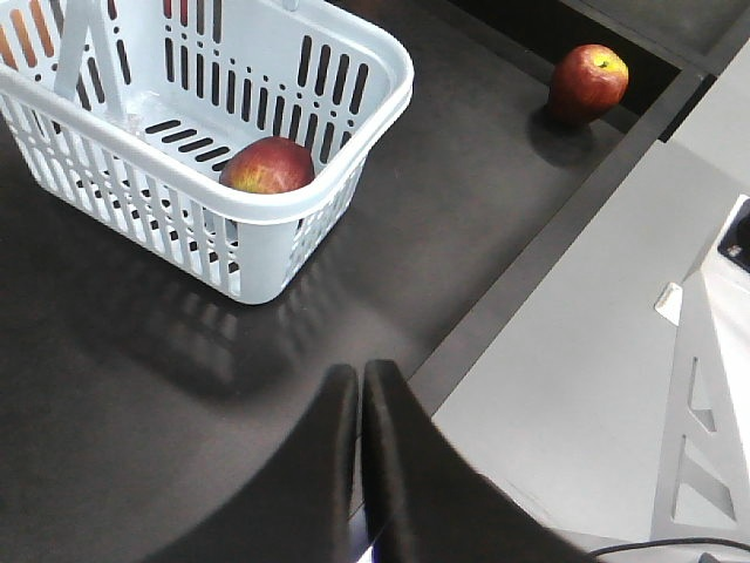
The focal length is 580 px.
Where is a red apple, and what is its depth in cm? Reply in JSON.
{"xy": [272, 164], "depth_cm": 43.2}
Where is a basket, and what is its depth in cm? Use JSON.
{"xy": [131, 99], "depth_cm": 52.9}
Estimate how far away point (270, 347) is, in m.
0.43
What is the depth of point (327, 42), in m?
0.43
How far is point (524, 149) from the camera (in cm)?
61.2
